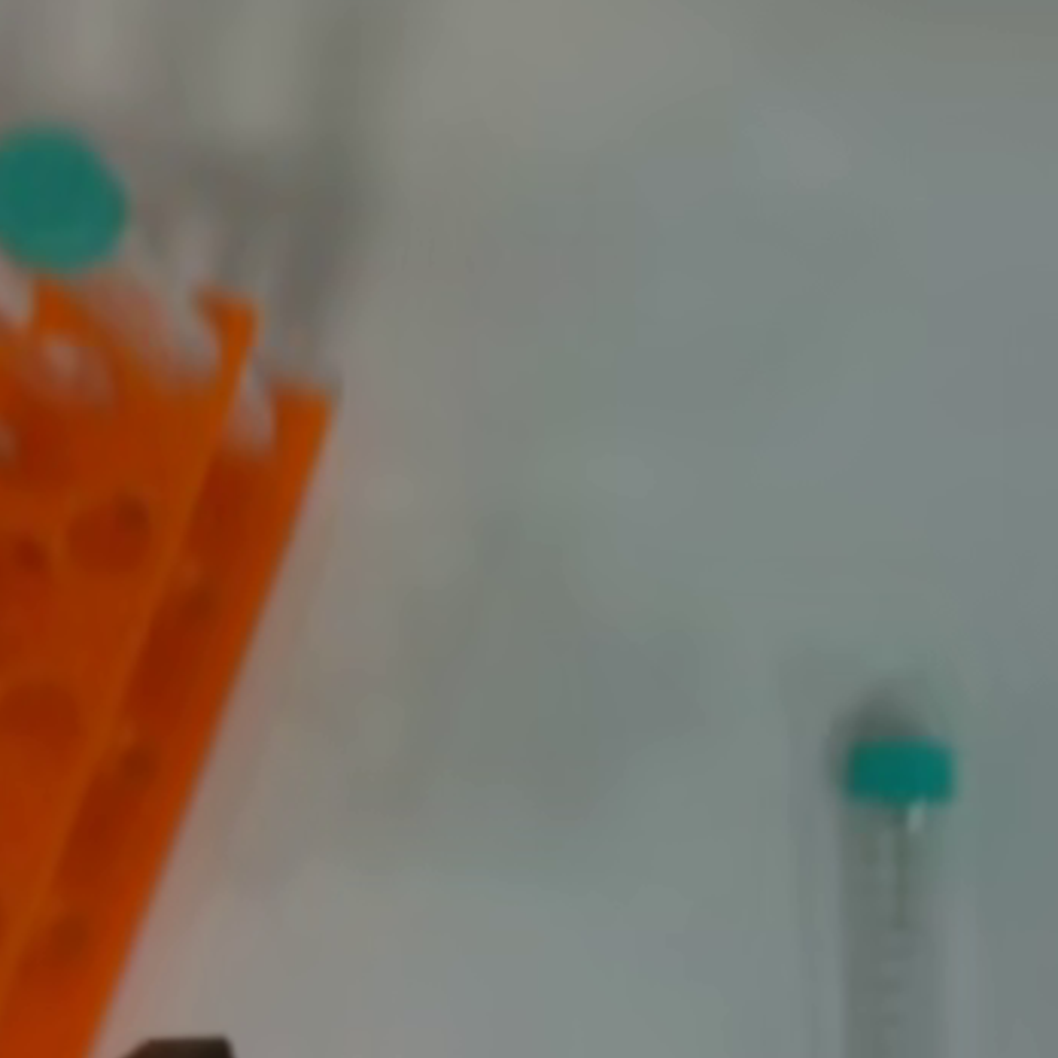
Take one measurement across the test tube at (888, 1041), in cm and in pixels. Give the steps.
True size ≈ 1.8 cm
Edge pixels: (843, 1041), (940, 1041)
Size in pixels = 940 − 843 = 97 px
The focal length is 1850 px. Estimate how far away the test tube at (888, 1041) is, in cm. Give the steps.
Depth = focal length × true size / size in pixels = 1850 × 1.8 / 97 = 34.3 cm
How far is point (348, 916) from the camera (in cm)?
35.9
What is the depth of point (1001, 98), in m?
0.40
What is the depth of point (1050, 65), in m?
0.40
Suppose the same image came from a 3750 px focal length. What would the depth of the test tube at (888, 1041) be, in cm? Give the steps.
Depth = focal length × true size / size in pixels = 3750 × 1.8 / 97 = 69.6 cm
